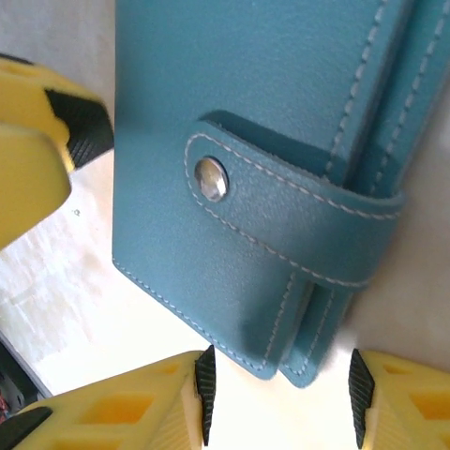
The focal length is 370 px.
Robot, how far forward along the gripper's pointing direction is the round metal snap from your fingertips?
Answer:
about 0.9 cm
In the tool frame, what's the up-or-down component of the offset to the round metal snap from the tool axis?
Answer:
4.7 cm up
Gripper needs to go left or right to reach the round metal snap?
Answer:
left
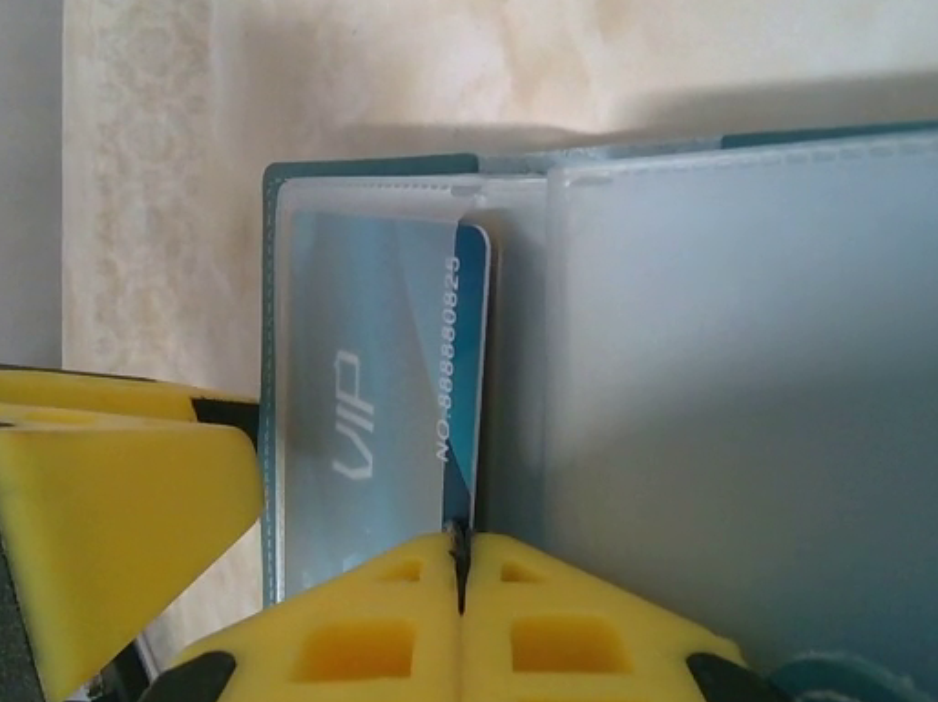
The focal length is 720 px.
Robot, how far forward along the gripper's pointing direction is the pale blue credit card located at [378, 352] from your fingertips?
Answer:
about 3.7 cm
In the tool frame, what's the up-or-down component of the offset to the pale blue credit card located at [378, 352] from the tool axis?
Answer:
1.2 cm up
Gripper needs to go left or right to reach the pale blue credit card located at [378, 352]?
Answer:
left
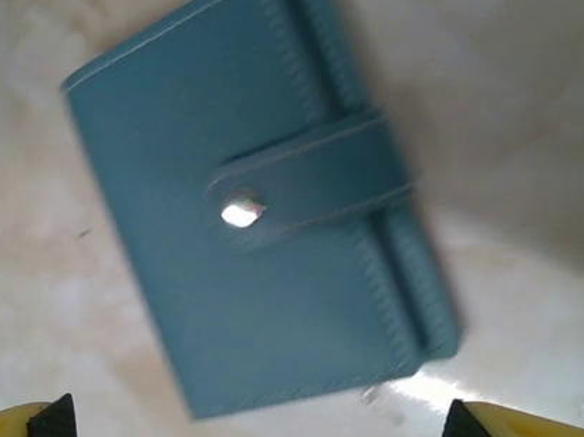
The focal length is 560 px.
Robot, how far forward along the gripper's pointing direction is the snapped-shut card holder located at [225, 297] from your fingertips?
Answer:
about 6.1 cm
